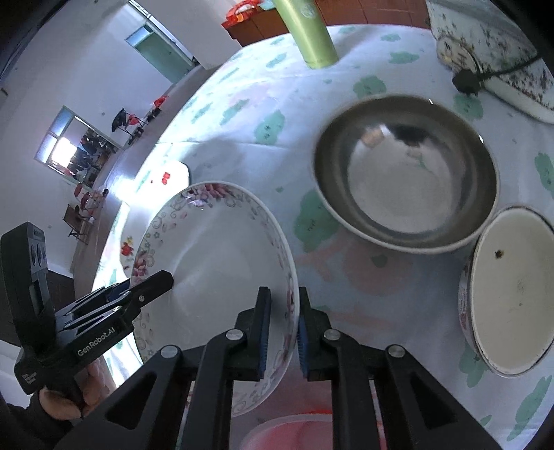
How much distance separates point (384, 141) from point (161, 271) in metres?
0.210

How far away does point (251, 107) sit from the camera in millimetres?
294

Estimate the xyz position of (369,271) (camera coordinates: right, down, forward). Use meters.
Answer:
(0.067, 0.024, 0.147)

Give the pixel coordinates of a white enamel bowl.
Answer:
(512, 290)

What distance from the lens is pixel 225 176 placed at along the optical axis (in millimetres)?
254

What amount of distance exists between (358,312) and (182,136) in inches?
17.19

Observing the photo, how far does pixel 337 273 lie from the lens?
0.157 metres

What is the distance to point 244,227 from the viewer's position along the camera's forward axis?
14.8cm

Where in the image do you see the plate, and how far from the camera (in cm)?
(221,255), 15.7 cm

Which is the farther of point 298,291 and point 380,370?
point 298,291

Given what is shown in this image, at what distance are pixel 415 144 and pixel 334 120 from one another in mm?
63

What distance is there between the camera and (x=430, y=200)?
11.5 cm

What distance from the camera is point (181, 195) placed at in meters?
0.166

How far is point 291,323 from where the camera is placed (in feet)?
0.322

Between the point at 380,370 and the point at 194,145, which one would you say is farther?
the point at 194,145

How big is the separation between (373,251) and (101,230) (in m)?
4.175

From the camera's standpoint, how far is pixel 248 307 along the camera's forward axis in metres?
0.137

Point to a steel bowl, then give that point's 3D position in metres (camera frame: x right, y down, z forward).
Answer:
(405,183), at (0.087, -0.038, 0.125)

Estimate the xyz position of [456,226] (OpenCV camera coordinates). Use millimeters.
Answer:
(104, -7, 93)

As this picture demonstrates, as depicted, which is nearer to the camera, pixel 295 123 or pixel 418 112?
pixel 418 112
